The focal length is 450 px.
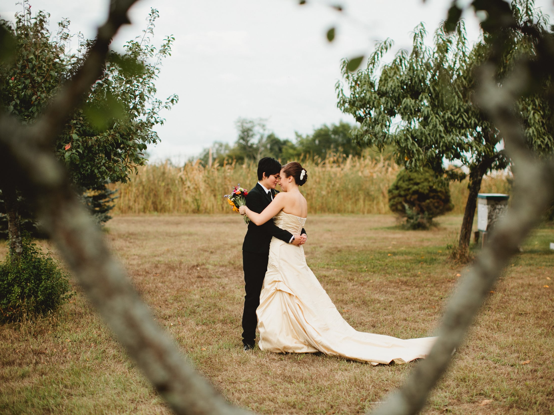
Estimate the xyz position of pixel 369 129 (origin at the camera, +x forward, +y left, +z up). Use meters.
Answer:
(8.85, -1.81, 1.53)

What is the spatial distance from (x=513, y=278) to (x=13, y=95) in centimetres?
820

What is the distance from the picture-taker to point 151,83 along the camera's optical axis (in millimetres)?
5401

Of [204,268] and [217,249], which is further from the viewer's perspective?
[217,249]

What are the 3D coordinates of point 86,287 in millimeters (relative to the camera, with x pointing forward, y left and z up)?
(649, 271, -113)

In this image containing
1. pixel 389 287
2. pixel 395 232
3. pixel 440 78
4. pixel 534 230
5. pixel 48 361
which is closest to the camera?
pixel 534 230

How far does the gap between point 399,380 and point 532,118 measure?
5476 millimetres

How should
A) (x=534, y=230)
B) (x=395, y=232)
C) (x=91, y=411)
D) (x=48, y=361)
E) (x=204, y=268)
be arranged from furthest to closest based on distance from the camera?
(x=395, y=232)
(x=204, y=268)
(x=48, y=361)
(x=91, y=411)
(x=534, y=230)

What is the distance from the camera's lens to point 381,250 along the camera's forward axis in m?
11.6

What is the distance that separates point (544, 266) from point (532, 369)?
583cm

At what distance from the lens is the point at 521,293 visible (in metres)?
7.16

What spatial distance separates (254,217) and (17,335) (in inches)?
117

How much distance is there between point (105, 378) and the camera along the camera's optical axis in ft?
13.7

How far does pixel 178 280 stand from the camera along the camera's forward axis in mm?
8156

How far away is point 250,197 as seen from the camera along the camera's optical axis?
515 centimetres

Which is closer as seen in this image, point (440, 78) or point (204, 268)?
point (440, 78)

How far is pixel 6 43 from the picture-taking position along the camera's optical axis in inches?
43.1

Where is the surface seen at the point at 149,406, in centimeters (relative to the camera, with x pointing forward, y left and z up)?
(371, 104, -162)

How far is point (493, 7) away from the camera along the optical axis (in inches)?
36.0

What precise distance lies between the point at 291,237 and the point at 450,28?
3626mm

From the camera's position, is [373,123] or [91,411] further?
[373,123]

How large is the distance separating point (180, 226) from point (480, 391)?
1344cm

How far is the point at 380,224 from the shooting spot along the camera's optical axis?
1789cm
